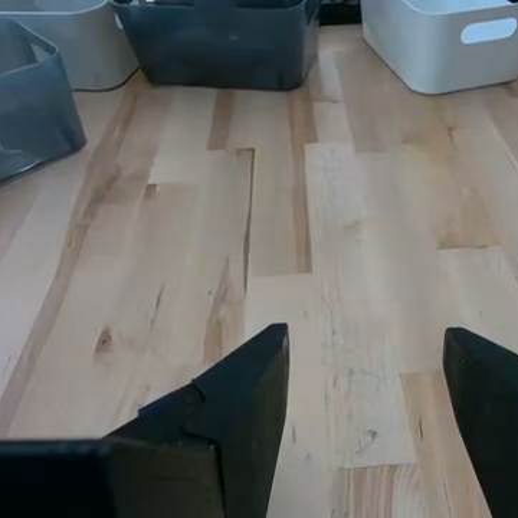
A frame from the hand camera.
Query: Left or right: which way must the jaws travel to line up with the smooth grey bin at (x=223, y=43)? Reply in plain English.
Result: To grasp the smooth grey bin at (x=223, y=43), the jaws have to slide left.
Query: how far away is the smooth grey bin at (x=223, y=43) from the camera in this shot
I need it in mm. Reply in plain English.
Result: The image puts the smooth grey bin at (x=223, y=43) at a depth of 458 mm.
